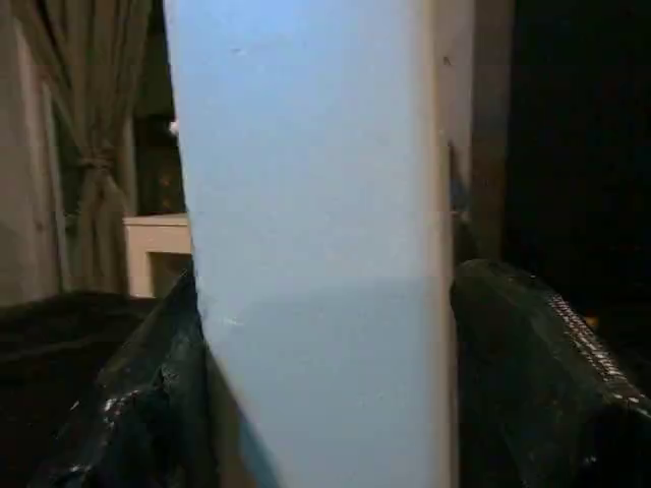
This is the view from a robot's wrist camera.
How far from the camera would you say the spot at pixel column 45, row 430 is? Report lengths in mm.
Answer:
I'd estimate 397 millimeters.
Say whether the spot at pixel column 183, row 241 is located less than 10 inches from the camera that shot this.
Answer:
no
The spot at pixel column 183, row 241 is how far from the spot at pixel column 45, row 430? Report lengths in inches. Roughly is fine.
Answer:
I'd say 20 inches.
